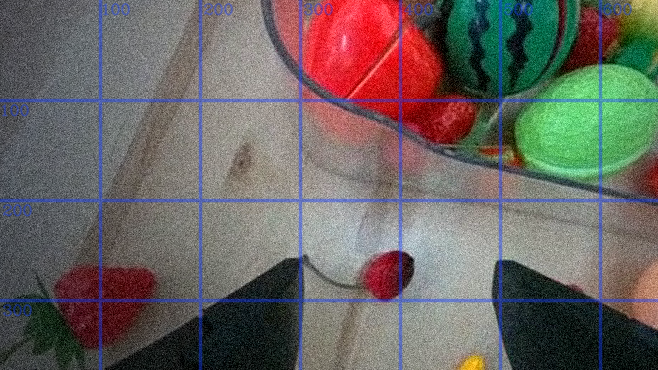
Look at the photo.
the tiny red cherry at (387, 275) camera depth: 19.2 centimeters.
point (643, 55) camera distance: 21.0 centimeters.
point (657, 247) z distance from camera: 22.5 centimeters.
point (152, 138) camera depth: 21.0 centimeters.
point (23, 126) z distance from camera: 20.5 centimeters.
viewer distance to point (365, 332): 20.4 centimeters.
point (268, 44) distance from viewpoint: 22.5 centimeters.
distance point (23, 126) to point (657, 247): 30.8 centimeters.
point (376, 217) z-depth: 21.4 centimeters.
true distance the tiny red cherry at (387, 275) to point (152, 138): 12.0 centimeters.
